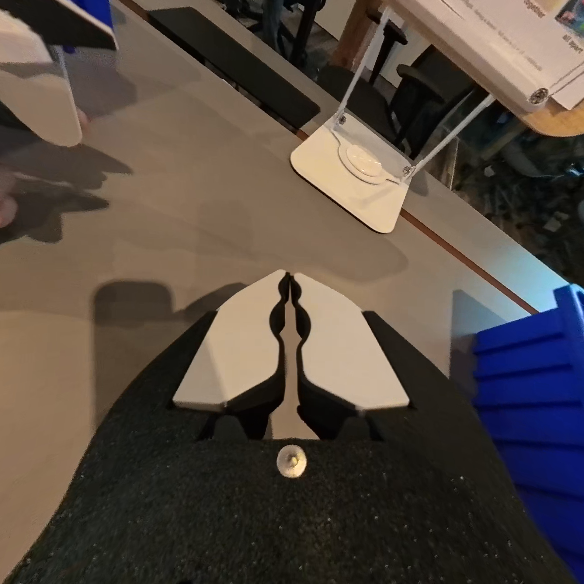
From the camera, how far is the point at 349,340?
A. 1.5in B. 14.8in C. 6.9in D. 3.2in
D. 3.2in
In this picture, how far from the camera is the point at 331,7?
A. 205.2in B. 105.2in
B. 105.2in
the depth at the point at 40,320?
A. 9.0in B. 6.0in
B. 6.0in
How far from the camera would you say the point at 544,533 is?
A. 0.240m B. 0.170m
B. 0.170m
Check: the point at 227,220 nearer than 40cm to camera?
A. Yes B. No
A. Yes
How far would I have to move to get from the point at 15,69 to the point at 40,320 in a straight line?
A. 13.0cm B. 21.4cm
A. 13.0cm
